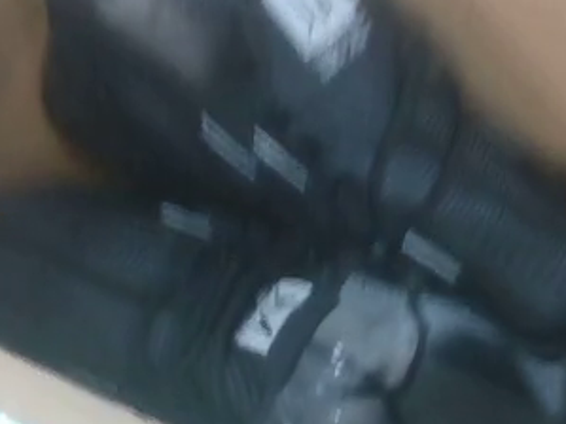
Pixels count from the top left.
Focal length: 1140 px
Q1. Determine whether pixel <356, 10> is located at a distance greater than 30 cm from the camera. (Y/N)
A1. Y

Q2. Which sits in front relative to the camera, pixel <407, 8> or pixel <364, 383>? Reply in plain English.
A2. Comparing how far pixel <407, 8> and pixel <364, 383> are from the camera, the nearer is pixel <364, 383>.

Q3. What depth would a depth sensor at the camera report for pixel <271, 345>? Roughly is fine. Reply in plain English.
A3. Pixel <271, 345> sits 41 cm from the camera.

Q4. Estimate the true distance between pixel <415, 203> and pixel <356, 10>. Roughly is fine. Reply in plain English.
A4. As the crow flies, pixel <415, 203> to pixel <356, 10> is 7 cm.

Q5. How far away does pixel <231, 108> sit from the point where this was shot? Roughly is fine. Reply in plain English.
A5. Along the camera's viewing axis, pixel <231, 108> is 45 cm out.

